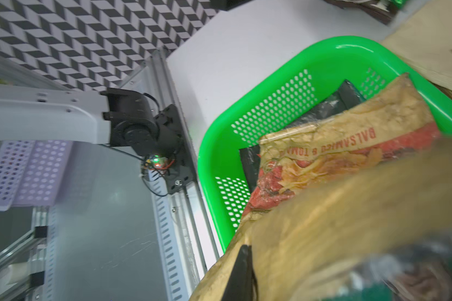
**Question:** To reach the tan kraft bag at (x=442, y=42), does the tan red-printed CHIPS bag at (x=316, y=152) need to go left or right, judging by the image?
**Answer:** Right

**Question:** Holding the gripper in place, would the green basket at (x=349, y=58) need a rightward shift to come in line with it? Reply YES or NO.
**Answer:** NO

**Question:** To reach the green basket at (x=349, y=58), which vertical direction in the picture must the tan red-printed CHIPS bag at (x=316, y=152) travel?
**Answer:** Up

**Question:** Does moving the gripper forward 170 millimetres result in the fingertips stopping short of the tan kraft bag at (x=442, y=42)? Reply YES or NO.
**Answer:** YES

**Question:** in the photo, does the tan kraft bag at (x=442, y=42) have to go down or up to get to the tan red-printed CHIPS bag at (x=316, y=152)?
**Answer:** Down

